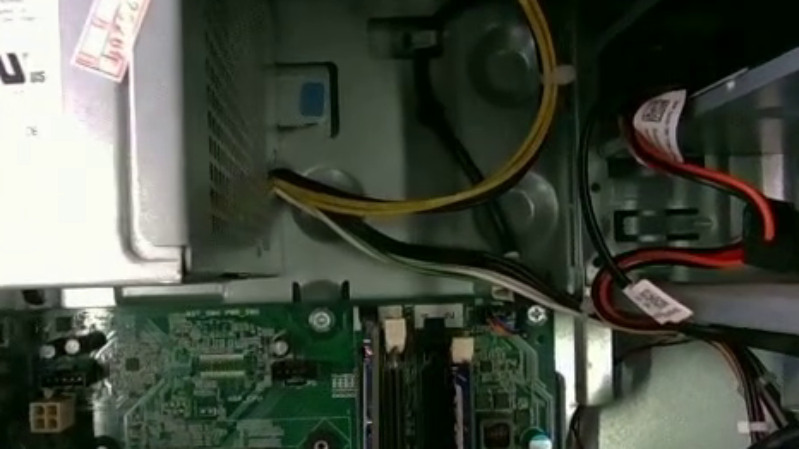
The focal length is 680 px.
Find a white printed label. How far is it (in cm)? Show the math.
Location: (659, 115)
Edges: (633, 123), (677, 125)
Size in pixels = sqrt((677 - 633)**2 + (125 - 123)**2) = 44 px
Real size ~ 1.2 cm
Distance from the camera = focal length * real size / size in pixels = 680 * 1.2 / 44 = 18.5 cm
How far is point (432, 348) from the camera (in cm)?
22.2
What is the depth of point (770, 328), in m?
0.135
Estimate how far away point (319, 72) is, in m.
0.241
